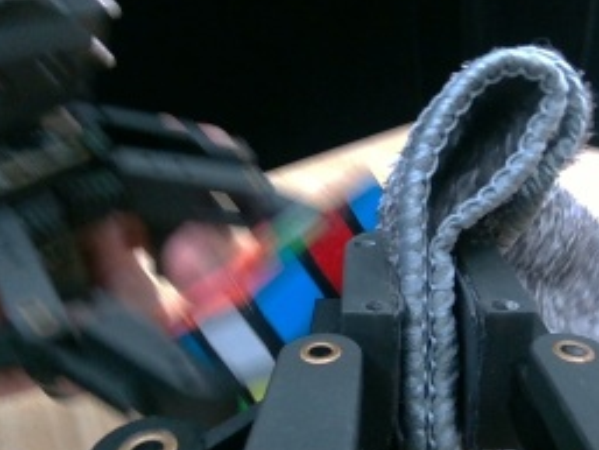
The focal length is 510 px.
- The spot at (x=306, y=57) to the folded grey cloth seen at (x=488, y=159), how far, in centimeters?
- 120.1 cm
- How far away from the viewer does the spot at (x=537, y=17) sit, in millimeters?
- 1251 mm
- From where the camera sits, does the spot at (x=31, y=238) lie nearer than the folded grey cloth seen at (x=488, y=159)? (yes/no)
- No
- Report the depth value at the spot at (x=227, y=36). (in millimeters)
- 1106 mm
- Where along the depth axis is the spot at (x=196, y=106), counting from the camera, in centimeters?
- 111.9 cm
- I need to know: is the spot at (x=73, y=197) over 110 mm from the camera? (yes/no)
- Yes
